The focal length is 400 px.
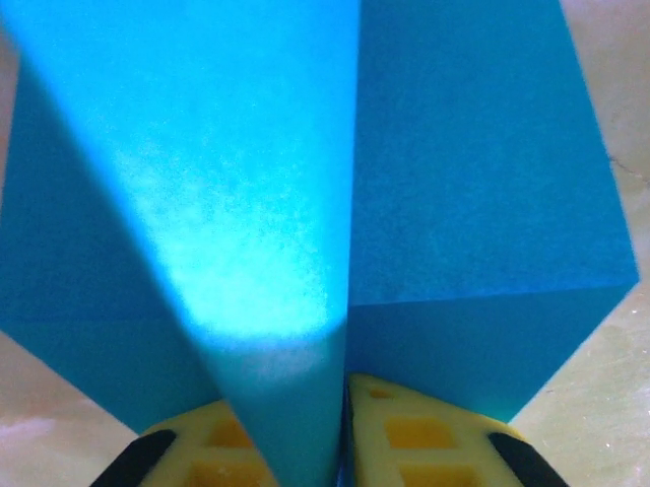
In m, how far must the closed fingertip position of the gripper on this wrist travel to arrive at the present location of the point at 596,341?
0.07

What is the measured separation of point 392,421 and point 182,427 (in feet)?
0.12

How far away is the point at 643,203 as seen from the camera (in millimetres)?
86

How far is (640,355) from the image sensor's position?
10.0 centimetres

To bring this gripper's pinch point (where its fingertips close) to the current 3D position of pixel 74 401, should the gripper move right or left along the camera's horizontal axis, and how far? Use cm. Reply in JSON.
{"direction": "left", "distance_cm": 6.2}

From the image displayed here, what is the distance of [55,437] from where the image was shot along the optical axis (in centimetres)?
9.9

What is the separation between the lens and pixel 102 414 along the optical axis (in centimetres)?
9.7

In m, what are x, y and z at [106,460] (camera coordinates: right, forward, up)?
(-0.057, 0.103, -0.056)

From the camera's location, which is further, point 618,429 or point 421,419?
point 618,429

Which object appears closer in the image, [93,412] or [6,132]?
[6,132]

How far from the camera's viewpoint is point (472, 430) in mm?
65

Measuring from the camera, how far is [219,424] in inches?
2.69

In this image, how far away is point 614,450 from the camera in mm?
112

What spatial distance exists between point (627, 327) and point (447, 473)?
0.07 meters

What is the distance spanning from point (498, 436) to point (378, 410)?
20 millimetres

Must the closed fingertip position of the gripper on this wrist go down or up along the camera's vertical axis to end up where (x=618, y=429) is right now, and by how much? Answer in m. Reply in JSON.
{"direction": "down", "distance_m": 0.022}

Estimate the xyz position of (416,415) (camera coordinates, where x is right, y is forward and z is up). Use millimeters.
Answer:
(16, 70, -31)

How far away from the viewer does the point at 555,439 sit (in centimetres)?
10.9

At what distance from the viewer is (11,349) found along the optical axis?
9.0cm

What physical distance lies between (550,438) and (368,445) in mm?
75

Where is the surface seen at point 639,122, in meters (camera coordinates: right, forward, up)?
(0.063, 0.079, 0.024)

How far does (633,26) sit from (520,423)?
0.309ft

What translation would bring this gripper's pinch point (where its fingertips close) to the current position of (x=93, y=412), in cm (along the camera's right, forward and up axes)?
(-5.8, 0.2, -1.2)

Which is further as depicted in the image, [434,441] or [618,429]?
[618,429]
